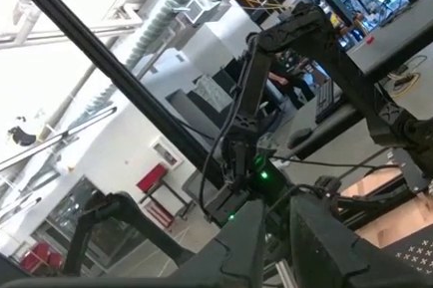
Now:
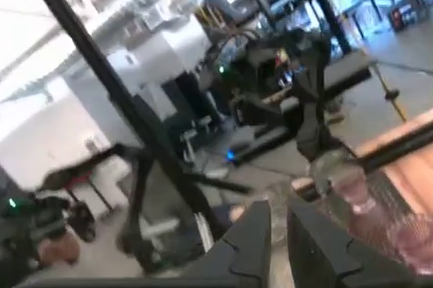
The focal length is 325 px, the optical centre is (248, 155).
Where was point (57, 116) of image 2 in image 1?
[124, 125]
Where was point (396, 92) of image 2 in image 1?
out of view
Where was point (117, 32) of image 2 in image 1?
[162, 33]
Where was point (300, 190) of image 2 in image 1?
[383, 189]
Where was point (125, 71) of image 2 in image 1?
[176, 70]
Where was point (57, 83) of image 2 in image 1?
[117, 94]
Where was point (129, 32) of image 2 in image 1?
[173, 31]
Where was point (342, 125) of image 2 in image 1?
[415, 84]
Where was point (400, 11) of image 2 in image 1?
out of view
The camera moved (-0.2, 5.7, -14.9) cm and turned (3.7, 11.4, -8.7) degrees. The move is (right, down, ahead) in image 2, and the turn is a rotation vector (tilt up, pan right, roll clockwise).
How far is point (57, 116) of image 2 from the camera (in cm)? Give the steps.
Match in image 1: (124, 125)
Lens distortion: small
With the camera's turn undone = (124, 125) rotated by (-3.7, -11.4, 8.7) degrees = (49, 119)
Disparity in x = 49 - 57 = -8 px, too small to triangulate
Depth by eye: about 475.5 cm
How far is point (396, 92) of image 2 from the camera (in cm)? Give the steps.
Match in image 1: out of view, so can't triangulate
Depth by eye: about 135.9 cm
